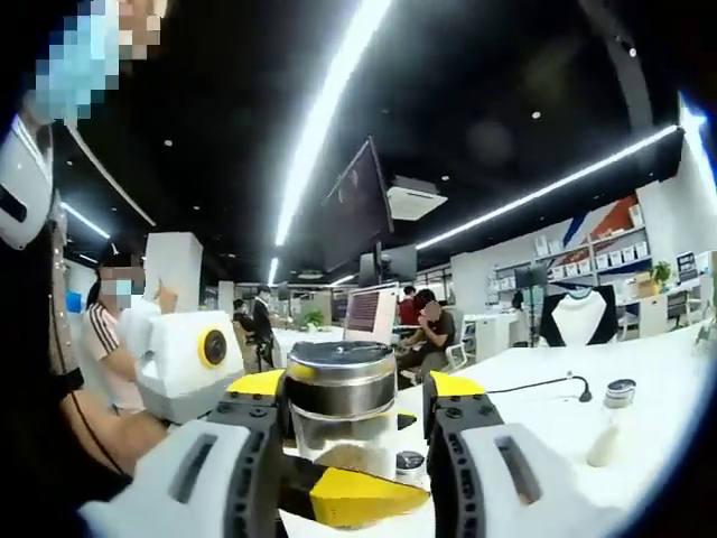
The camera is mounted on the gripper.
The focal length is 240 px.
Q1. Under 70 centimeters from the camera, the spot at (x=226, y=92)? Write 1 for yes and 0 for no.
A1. 0

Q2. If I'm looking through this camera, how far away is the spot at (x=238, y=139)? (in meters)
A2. 1.982 meters or so.

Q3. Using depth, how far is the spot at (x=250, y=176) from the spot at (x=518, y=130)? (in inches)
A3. ~129.2 inches

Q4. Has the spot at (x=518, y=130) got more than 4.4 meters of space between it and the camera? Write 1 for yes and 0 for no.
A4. 0

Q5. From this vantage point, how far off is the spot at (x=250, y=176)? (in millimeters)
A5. That's 2674 millimeters.

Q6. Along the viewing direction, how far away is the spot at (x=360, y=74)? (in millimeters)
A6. Around 1412 millimeters.

